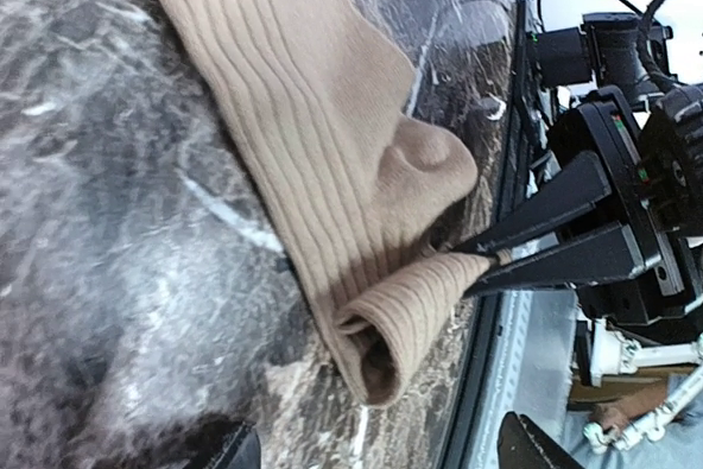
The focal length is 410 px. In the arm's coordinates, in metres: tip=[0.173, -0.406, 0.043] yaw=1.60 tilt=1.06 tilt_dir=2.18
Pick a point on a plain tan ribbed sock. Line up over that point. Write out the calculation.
Plain tan ribbed sock: pixel (354, 177)
Where the gripper would land: (290, 415)
Gap right in the image ≈ 0.022 m
Gap up in the image ≈ 0.072 m
Image right, in the arm's axes = (cos(yaw), sin(yaw)) = (cos(1.60), sin(1.60)) = (-0.029, 1.000)
Image up, in the arm's axes = (-sin(yaw), cos(yaw)) = (-1.000, -0.029)
Move = gap right × image right + gap up × image up = 0.022 × (-0.029, 1.000) + 0.072 × (-1.000, -0.029) = (-0.073, 0.020) m
Goal = tip + move = (0.173, -0.406) + (-0.073, 0.020) = (0.100, -0.386) m
Distance to move = √((-0.073)² + 0.020²) = 0.076 m
Lined up before the move (within 0.02 m)? 0.076 ≥ 0.02, so no
